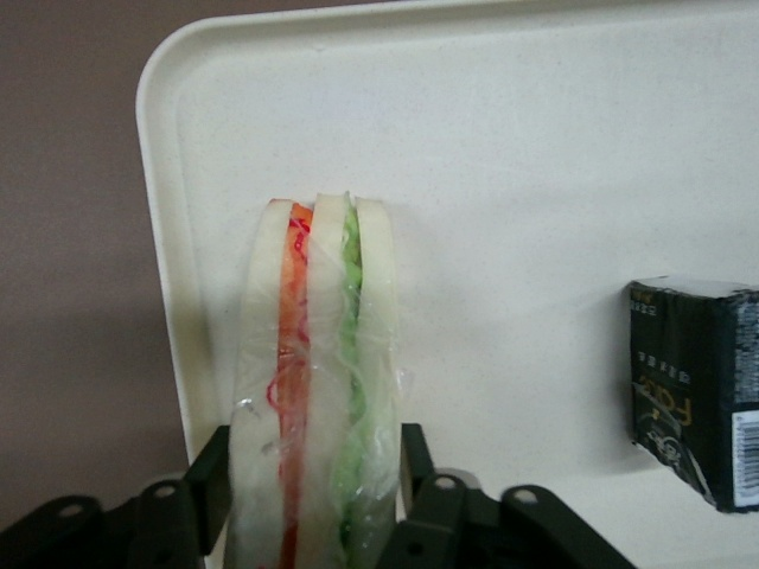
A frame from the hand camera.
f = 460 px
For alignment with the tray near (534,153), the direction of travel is right.
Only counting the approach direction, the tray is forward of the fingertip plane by 43 millimetres.
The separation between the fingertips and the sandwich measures 43 millimetres.
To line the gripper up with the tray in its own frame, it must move 103 millimetres up.
